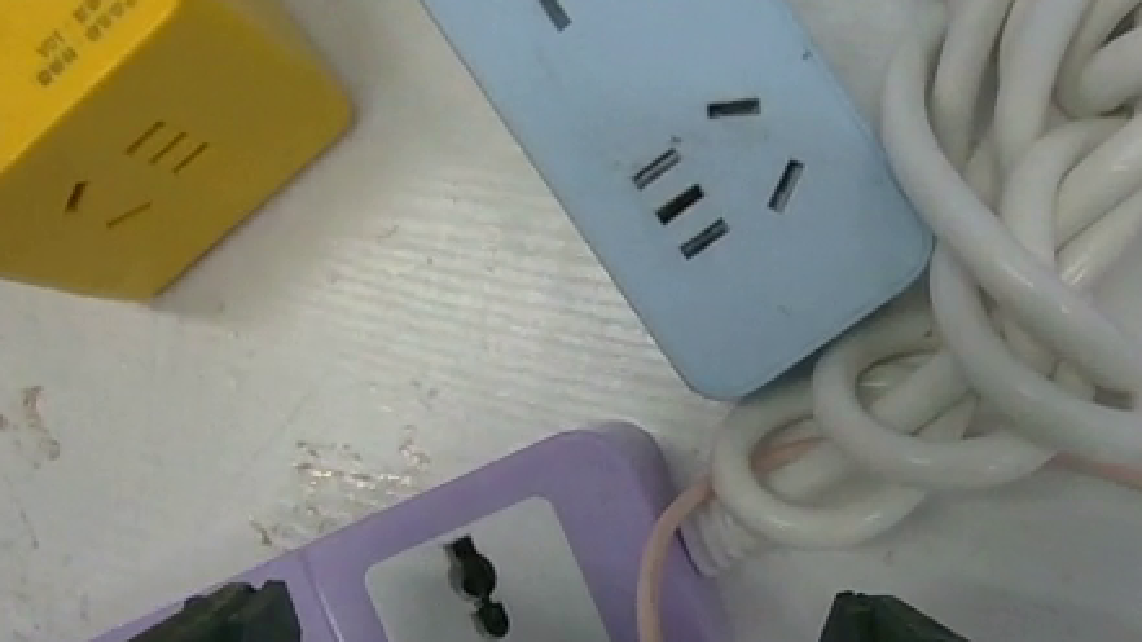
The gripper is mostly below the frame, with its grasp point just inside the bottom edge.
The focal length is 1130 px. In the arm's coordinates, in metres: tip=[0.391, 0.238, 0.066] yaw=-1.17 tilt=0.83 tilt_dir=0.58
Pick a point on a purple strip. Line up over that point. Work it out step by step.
Purple strip: at (607, 493)
Spot straight below the gripper: (589, 584)
Offset right in the image ≈ 0.003 m
Offset up in the image ≈ 0.014 m
Image right, in the arm's axes = (cos(yaw), sin(yaw)) = (cos(-1.17), sin(-1.17)) = (0.390, -0.921)
Image up, in the arm's axes = (-sin(yaw), cos(yaw)) = (0.921, 0.390)
Move = offset right · image right + offset up · image up = 0.003 · (0.390, -0.921) + 0.014 · (0.921, 0.390) = (0.014, 0.003) m
New position = tip + move = (0.391, 0.238) + (0.014, 0.003) = (0.405, 0.241) m
Length of the move = √(0.014² + 0.003²) = 0.014 m
Lined up before the move (within 0.02 m)? 0.014 < 0.02, so yes
